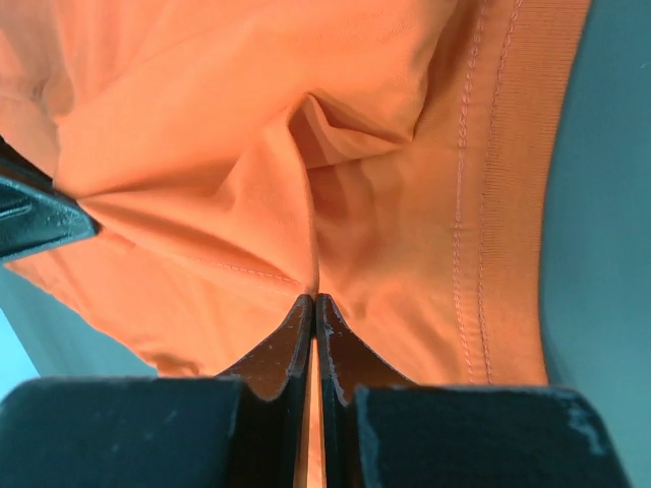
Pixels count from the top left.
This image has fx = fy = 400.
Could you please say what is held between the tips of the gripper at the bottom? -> A fold of the fabric
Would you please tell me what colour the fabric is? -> The fabric is orange.
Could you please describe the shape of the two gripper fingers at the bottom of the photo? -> They taper towards narrow tips that meet in the middle.
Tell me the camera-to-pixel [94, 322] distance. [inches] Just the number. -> 16.6
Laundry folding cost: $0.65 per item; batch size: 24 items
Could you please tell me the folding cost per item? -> $0.65 per item
